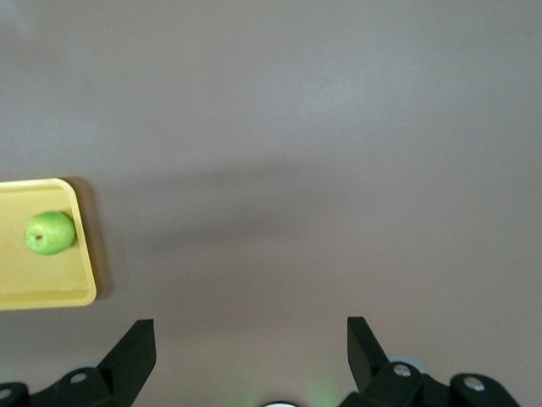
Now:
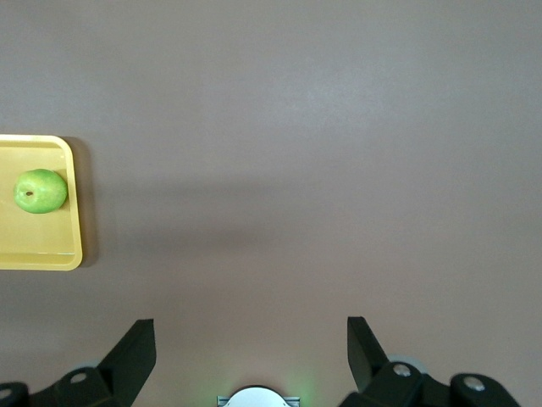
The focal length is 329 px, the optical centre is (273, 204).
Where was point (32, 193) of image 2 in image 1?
[42, 237]
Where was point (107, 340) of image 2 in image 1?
hidden
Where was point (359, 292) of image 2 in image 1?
[373, 302]
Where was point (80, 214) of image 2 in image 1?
[89, 249]
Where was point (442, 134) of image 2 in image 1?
[443, 135]
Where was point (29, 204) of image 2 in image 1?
[40, 248]
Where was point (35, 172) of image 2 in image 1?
[42, 216]
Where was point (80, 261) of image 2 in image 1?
[96, 294]
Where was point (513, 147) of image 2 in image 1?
[521, 141]
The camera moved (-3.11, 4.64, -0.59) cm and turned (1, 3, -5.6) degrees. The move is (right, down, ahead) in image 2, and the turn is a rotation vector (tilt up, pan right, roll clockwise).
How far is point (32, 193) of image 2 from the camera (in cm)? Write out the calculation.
Same point in image 1: (42, 237)
Lens distortion: small
With the camera's turn undone = (42, 237) rotated by (-1, -3, 5.6) degrees = (12, 220)
Parallax in y = 220 - 193 = 27 px
Pixels from centre = 220 - 204 = 16 px
Depth = (focal length * move down - pixels from centre * move ahead) / parallax = (329 * 4.64 - 16 * (-0.59)) / 27 = (1526.56 - (-9.44)) / 27 = 1536 / 27 = 56.9 cm
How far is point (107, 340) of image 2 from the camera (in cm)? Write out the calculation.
Same point in image 1: hidden, so can't triangulate
Depth by eye ~ 71.2 cm
